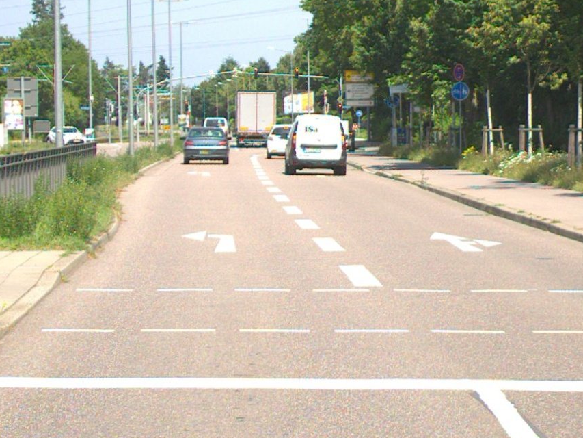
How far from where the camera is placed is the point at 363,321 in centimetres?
1781

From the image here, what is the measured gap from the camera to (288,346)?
1582 centimetres

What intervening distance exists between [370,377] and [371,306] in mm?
5314

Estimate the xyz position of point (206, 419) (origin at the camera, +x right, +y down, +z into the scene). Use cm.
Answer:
(-44, 102, 1211)

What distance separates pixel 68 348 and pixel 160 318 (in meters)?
2.44

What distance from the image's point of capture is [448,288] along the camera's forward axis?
21265 mm

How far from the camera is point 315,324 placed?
1750 cm

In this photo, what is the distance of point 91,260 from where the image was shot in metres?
23.6

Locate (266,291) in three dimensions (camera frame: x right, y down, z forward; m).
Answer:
(-0.22, 0.64, 20.76)

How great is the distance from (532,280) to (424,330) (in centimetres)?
534

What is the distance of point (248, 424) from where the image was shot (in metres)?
11.8

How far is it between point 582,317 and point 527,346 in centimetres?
255

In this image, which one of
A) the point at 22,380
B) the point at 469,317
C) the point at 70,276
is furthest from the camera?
the point at 70,276

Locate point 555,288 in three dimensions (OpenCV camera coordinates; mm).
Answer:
(2400, 630, 21316)

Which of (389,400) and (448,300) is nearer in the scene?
(389,400)

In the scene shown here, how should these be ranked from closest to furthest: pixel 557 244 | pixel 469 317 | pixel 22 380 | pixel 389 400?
pixel 389 400 < pixel 22 380 < pixel 469 317 < pixel 557 244

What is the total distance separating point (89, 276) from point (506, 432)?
1127cm

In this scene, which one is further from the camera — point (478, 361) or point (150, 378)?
point (478, 361)

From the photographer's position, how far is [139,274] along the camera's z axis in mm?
22997

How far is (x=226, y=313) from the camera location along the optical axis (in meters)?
18.5

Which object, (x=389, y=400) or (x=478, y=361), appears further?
(x=478, y=361)

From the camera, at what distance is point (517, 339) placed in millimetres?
16595

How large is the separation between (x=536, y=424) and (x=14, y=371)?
12.0ft
